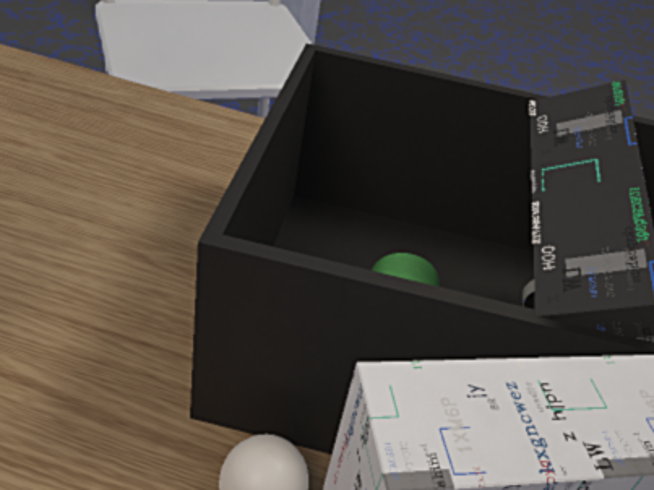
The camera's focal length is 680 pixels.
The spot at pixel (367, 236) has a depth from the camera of 0.690 meters.
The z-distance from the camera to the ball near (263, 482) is 0.419 meters.
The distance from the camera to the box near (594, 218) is 0.417 meters.
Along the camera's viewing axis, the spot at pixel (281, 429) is 0.492 meters out.
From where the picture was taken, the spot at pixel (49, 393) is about 0.504 meters away.
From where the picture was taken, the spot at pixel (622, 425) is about 0.295 meters away.
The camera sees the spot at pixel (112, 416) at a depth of 0.498 meters.
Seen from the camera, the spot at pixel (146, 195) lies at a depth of 0.692 meters.
